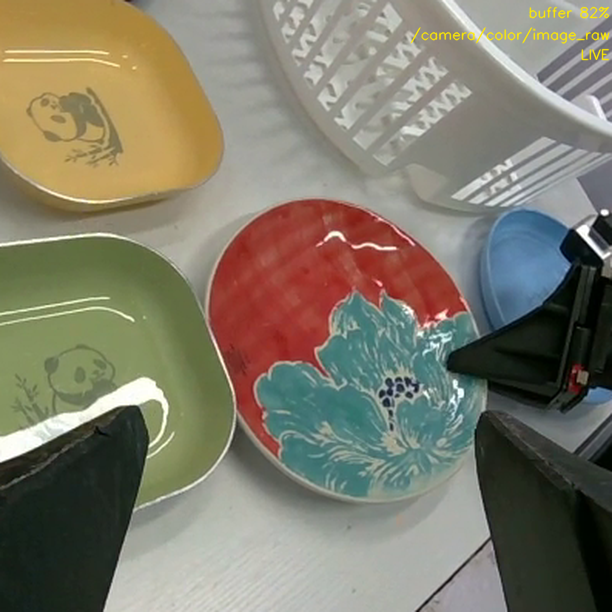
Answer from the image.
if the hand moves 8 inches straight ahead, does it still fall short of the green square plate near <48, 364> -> No
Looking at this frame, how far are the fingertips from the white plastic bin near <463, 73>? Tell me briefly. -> About 12.5 inches from the white plastic bin near <463, 73>.
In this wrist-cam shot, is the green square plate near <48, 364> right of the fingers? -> No
